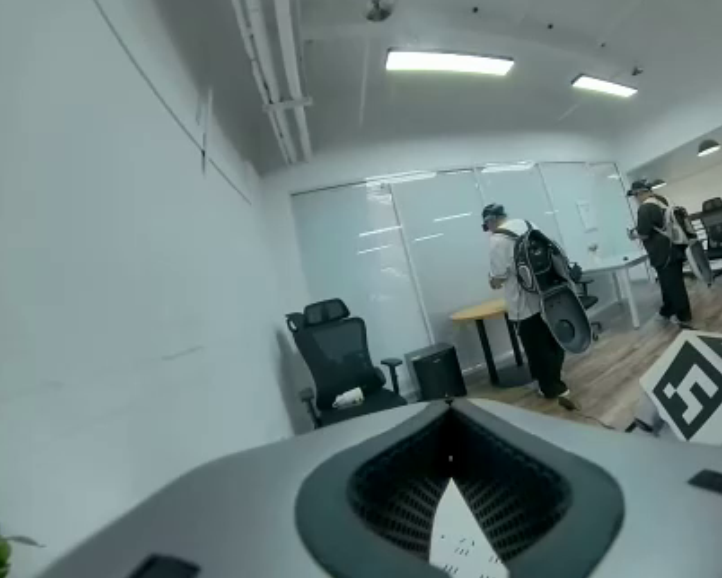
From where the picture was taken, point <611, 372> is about 163.3 centimeters away.
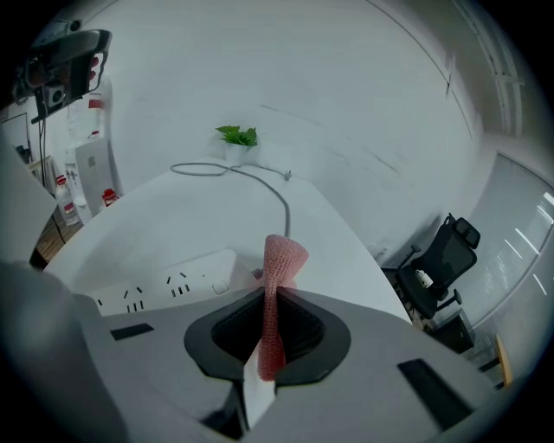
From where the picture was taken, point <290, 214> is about 33.9 centimeters away.
